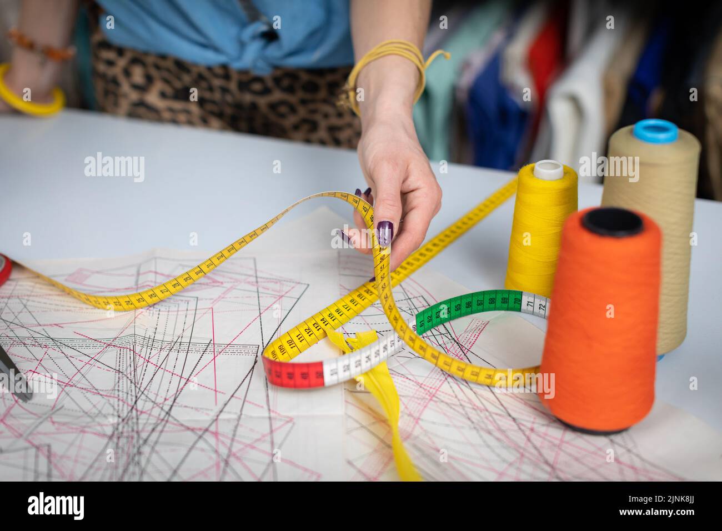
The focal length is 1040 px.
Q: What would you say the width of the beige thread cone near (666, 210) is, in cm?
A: about 8.4cm
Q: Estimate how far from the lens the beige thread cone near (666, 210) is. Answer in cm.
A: about 98.3cm
